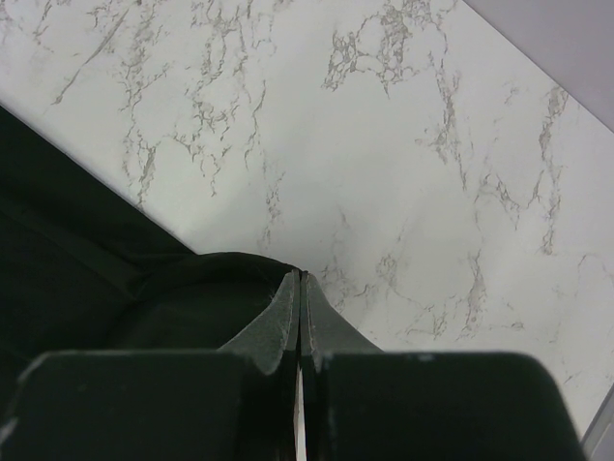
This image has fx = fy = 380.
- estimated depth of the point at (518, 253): 33 cm
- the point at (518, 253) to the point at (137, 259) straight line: 31 cm
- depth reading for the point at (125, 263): 27 cm
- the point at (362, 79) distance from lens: 31 cm
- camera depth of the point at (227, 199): 29 cm
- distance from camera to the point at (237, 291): 28 cm
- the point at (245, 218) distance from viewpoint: 29 cm
